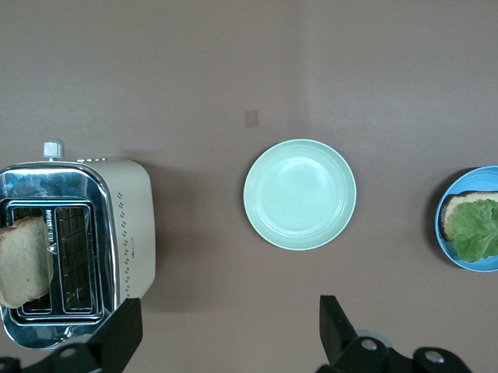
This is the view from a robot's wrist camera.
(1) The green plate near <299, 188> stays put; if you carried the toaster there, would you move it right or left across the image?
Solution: right
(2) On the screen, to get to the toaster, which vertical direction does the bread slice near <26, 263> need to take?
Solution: up
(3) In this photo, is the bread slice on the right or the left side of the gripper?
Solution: left
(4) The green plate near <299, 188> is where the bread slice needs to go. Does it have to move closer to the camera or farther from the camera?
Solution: farther
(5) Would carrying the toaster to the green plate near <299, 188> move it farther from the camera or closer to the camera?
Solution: farther
